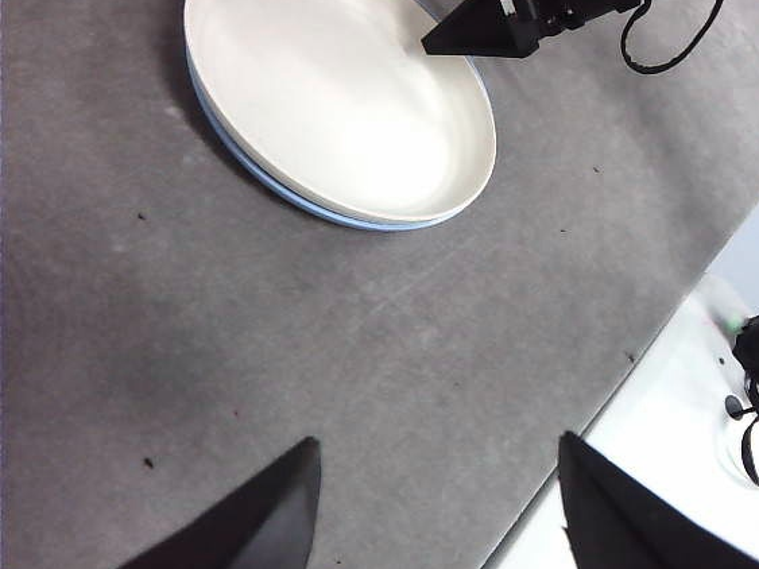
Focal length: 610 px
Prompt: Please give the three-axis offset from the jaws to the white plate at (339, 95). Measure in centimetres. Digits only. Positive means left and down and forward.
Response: (+6.7, -6.0, +31.4)

